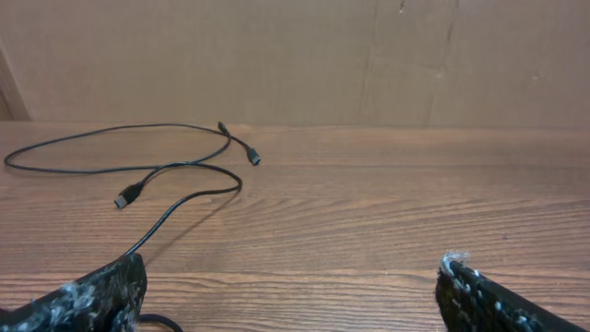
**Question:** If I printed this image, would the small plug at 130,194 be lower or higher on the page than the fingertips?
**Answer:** higher

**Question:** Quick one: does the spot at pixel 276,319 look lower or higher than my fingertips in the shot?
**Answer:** lower

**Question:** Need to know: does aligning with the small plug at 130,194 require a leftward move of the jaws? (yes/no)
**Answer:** yes

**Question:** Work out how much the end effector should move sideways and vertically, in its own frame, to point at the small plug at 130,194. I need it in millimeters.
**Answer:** 214 millimeters to the left, then 130 millimeters down

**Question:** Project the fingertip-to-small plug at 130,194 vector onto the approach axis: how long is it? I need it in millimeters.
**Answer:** 260 millimeters

